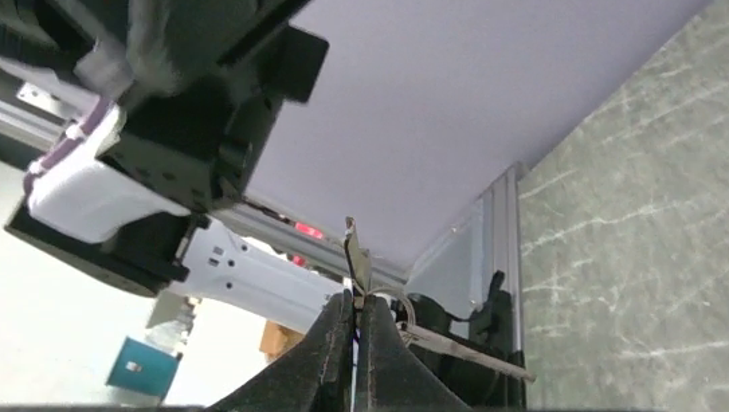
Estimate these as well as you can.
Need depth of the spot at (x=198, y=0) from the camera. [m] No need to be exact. 0.08 m
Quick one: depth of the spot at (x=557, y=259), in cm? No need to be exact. 60 cm
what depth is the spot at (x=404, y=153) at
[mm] 795 mm
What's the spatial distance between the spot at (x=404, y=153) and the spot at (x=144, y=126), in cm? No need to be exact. 59 cm
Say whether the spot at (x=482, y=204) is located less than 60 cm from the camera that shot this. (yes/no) no
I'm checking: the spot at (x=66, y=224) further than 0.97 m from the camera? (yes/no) no
